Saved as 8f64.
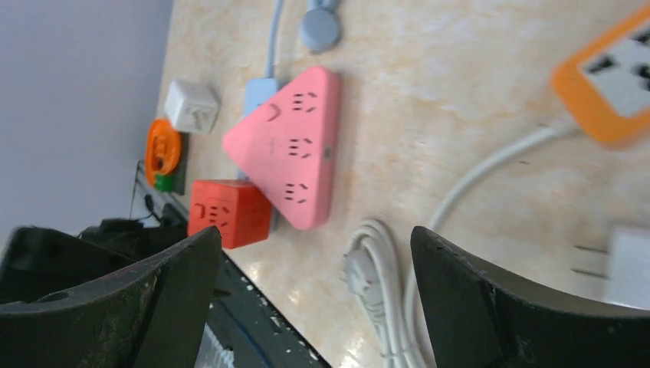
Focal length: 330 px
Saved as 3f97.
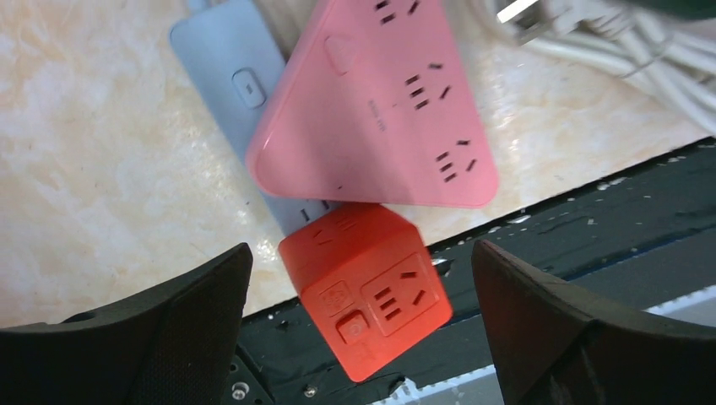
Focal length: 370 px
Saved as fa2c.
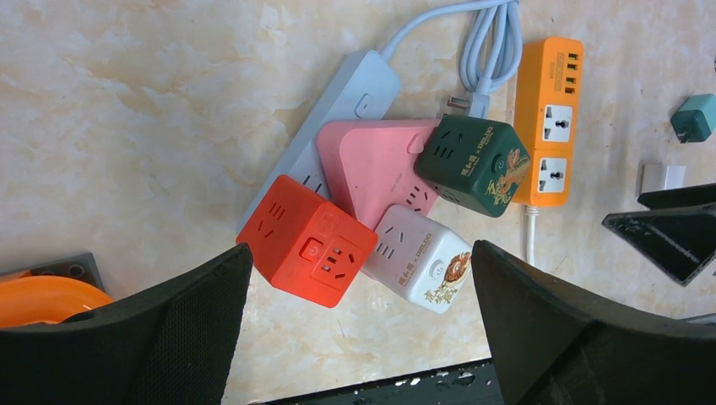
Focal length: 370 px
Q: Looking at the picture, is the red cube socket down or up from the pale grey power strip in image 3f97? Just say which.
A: Down
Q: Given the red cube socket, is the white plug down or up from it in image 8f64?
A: Up
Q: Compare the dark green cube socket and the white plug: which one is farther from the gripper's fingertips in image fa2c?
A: The dark green cube socket
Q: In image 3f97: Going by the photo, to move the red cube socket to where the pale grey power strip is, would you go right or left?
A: Left
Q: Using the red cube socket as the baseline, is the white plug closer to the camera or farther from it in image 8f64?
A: Farther
